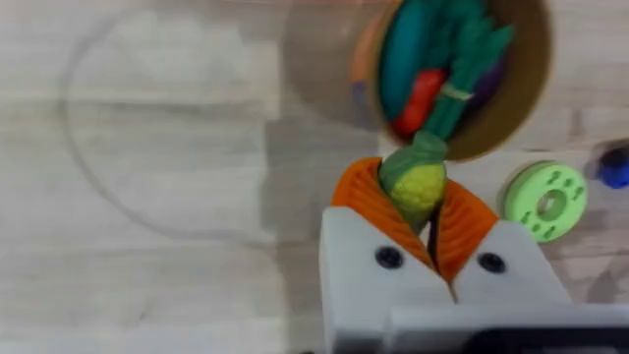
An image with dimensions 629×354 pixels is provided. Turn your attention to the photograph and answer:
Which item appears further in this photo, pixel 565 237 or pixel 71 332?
pixel 565 237

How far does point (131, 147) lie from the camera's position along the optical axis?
0.33m

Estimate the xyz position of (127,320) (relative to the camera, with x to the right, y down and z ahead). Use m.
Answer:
(-0.185, 0.139, 0.358)

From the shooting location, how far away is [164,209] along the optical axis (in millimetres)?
347

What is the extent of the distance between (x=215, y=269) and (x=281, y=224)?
0.08 metres

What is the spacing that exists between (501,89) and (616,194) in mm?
245

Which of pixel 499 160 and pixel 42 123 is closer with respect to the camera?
pixel 42 123

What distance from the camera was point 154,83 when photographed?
0.33 m

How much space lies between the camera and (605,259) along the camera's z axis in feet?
1.42

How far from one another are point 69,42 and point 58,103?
0.05 meters

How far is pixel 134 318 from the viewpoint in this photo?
359 mm

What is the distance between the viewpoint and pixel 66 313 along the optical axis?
349 millimetres

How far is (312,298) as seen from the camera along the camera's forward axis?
0.39m

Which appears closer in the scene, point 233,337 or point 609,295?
point 233,337

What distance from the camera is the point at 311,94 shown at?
1.144 ft

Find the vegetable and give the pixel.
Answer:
[421,182]

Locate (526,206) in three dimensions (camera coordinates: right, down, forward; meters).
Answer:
(0.237, 0.028, 0.395)

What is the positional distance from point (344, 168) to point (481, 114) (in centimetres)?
13.5
